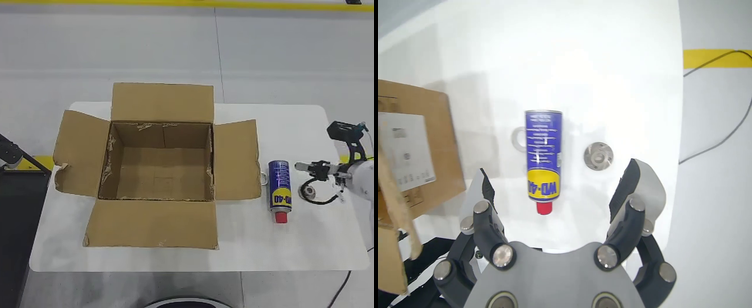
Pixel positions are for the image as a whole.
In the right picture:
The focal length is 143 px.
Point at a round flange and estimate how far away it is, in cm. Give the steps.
Position in the image: (597, 156)
Opposite edges: (584, 150), (611, 162)
Size in the image = √((611 − 584)² + (162 − 150)²) = 30 px
True size ≈ 5.6 cm
Depth = focal length × true size ÷ size in the image = 143 × 5.6 ÷ 30 = 26.7 cm
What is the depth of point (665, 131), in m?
0.255
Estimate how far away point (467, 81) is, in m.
0.293
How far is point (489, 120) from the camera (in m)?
0.304
